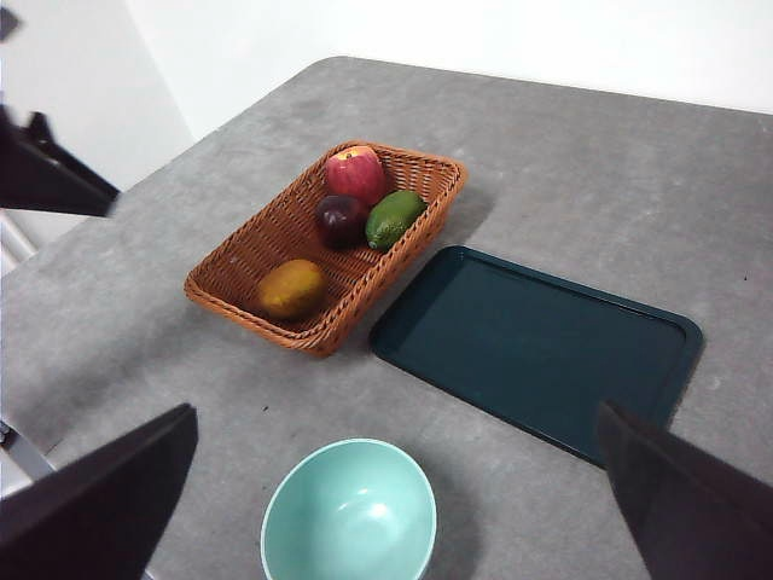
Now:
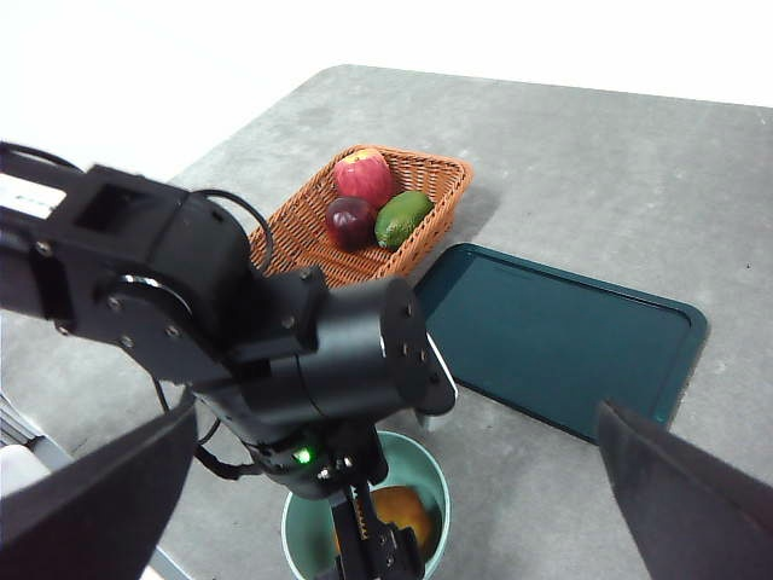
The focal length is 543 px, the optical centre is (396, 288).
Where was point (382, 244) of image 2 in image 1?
[372, 245]
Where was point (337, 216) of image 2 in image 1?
[327, 215]
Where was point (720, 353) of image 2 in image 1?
[715, 368]
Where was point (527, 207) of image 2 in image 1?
[522, 210]
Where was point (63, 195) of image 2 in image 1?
moved
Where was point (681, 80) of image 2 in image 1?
[682, 84]
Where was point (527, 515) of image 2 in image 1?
[513, 532]
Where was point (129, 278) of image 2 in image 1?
moved
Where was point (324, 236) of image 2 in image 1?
[313, 234]
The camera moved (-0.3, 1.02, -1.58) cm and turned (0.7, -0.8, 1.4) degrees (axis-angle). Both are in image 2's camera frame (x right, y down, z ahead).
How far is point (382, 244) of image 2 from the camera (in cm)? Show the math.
In image 1: (372, 245)
Lens distortion: small
Corrected for the turn = (372, 245) rotated by (-0.7, 0.8, -1.4) degrees = (379, 252)
Disparity in y = 252 - 244 = 8 px, too small to triangulate
Depth ≈ 60.3 cm
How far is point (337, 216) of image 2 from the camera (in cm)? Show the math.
In image 1: (327, 215)
Lens distortion: small
Corrected for the turn = (327, 215) rotated by (-0.7, 0.8, -1.4) degrees = (333, 223)
Disparity in y = 223 - 216 = 7 px, too small to triangulate
Depth ≈ 60.5 cm
